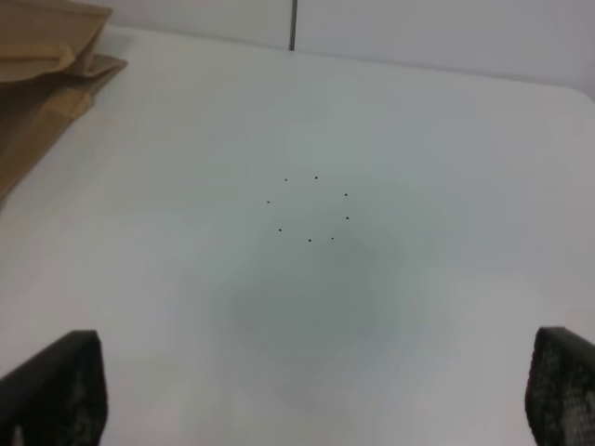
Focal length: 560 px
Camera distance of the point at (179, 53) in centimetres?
69.4 cm.
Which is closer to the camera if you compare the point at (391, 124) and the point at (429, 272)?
The point at (429, 272) is closer to the camera.
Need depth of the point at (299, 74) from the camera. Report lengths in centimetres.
I'd estimate 67.6 cm.
